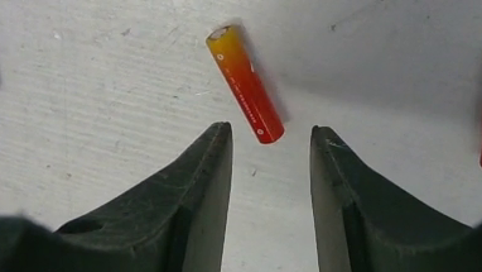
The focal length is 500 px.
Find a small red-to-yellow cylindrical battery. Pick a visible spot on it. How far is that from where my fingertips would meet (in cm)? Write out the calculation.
Where the fingertips would meet: at (268, 134), depth ≈ 14.9 cm
Small red-to-yellow cylindrical battery: at (223, 42), depth ≈ 15.8 cm
Ahead = object depth − fingertip depth = 15.8 − 14.9 = 0.9 cm
Right of the fingertips ≈ -1.4 cm
Down from the fingertips ≈ -2.8 cm
Distance = √(ahead² + right² + down²) = √(0.9² + (-1.4)² + (-2.8)²) = 3.3 cm
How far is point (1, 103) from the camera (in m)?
0.193
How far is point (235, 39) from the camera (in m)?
0.160
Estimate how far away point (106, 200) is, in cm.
21.1
